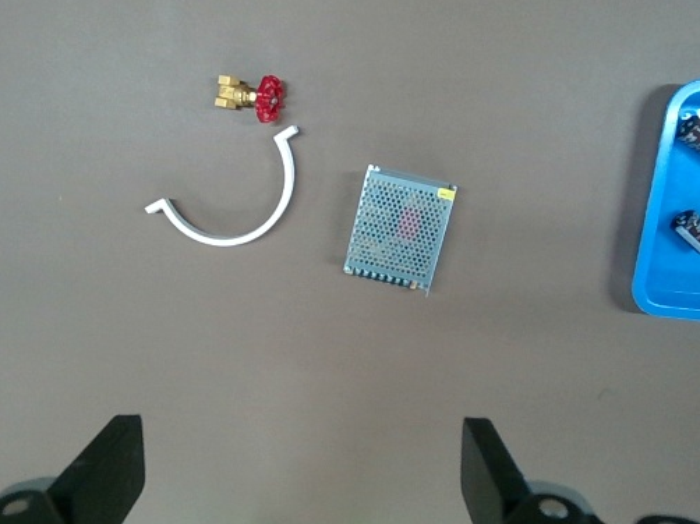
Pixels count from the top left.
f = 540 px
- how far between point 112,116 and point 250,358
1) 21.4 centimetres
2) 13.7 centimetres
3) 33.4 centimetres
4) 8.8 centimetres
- 3
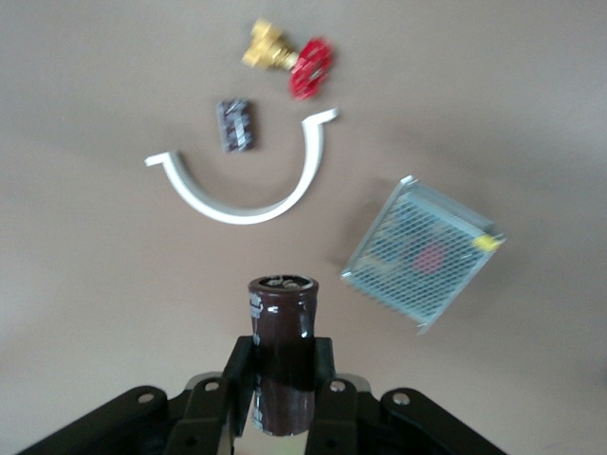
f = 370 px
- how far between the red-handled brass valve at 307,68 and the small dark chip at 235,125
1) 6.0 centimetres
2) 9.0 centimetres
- 2
